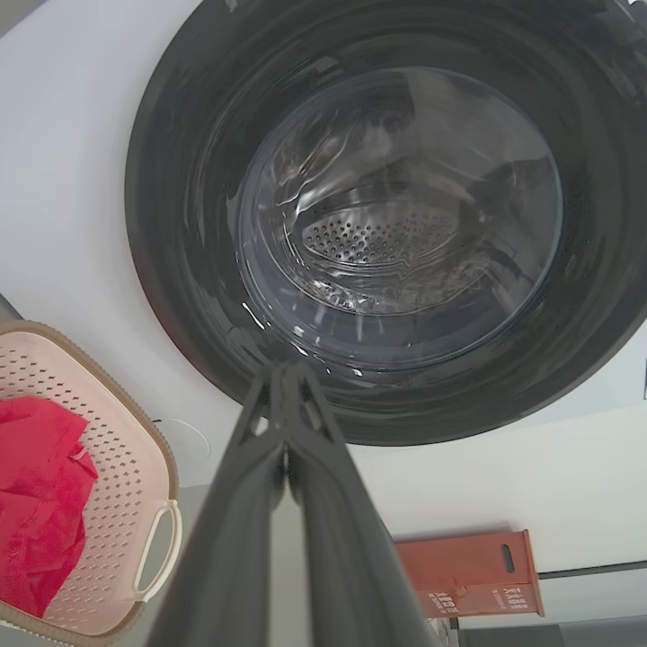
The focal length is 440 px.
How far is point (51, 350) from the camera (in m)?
0.44
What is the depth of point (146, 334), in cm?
52.0
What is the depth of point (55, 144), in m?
0.41
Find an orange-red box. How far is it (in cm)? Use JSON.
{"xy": [469, 571], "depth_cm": 129.1}
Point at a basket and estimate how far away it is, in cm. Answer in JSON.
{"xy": [18, 362], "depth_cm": 44.5}
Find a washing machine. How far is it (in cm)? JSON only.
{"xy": [454, 199], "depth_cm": 40.0}
